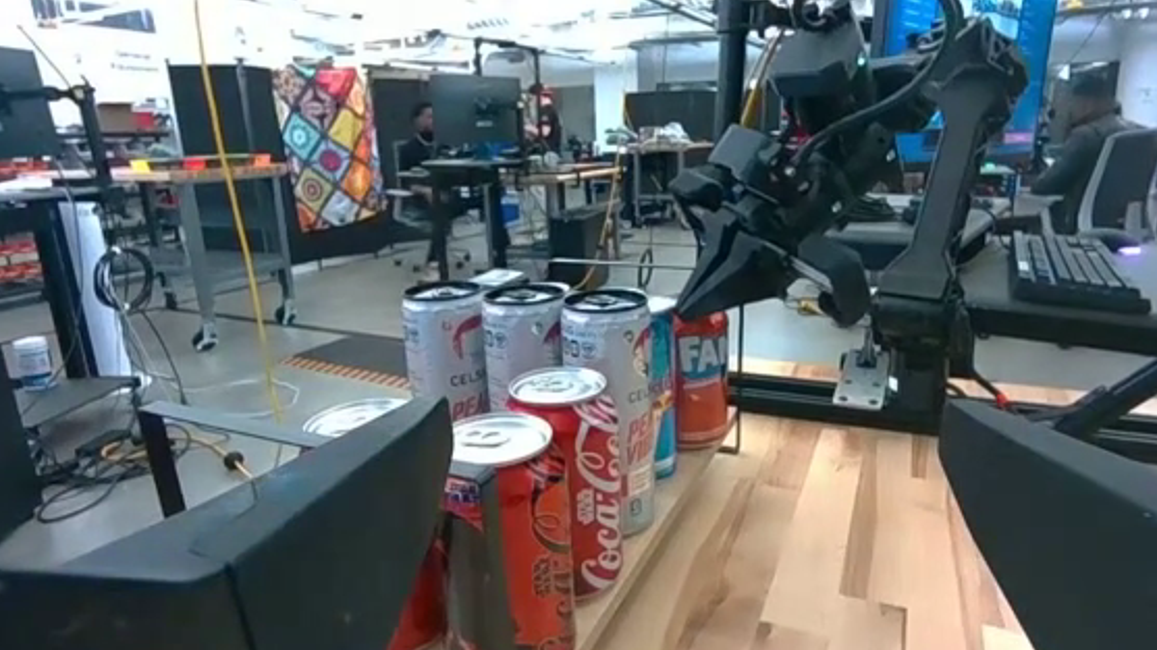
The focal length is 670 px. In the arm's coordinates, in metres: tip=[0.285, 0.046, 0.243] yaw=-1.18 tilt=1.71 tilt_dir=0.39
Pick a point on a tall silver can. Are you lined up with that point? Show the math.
Tall silver can: pixel (605, 314)
Where the gripper would land if lowered straight down: below the image
Error right in the image ≈ -0.030 m
Error up in the image ≈ 0.291 m
Image right, in the arm's axes = (cos(yaw), sin(yaw)) = (cos(-1.18), sin(-1.18)) = (0.381, -0.925)
Image up, in the arm's axes = (-sin(yaw), cos(yaw)) = (0.925, 0.381)
Move = error right · image right + error up · image up = -0.030 · (0.381, -0.925) + 0.291 · (0.925, 0.381) = (0.258, 0.139) m
Goal = tip + move = (0.285, 0.046) + (0.258, 0.139) = (0.543, 0.185) m
Length of the move = √(0.258² + 0.139²) = 0.293 m
Lined up (within 0.02 m)? 0.293 ≥ 0.02, so no
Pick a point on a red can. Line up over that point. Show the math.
Red can: pixel (559, 395)
Where the gripper would land if lowered straight down: below the image
Error right in the image ≈ -0.052 m
Error up in the image ≈ 0.239 m
Image right, in the arm's axes = (cos(yaw), sin(yaw)) = (cos(-1.18), sin(-1.18)) = (0.381, -0.925)
Image up, in the arm's axes = (-sin(yaw), cos(yaw)) = (0.925, 0.381)
Move = error right · image right + error up · image up = -0.052 · (0.381, -0.925) + 0.239 · (0.925, 0.381) = (0.201, 0.139) m
Goal = tip + move = (0.285, 0.046) + (0.201, 0.139) = (0.486, 0.185) m
Length of the move = √(0.201² + 0.139²) = 0.244 m
Lined up already (within 0.02 m)? 0.244 ≥ 0.02, so no
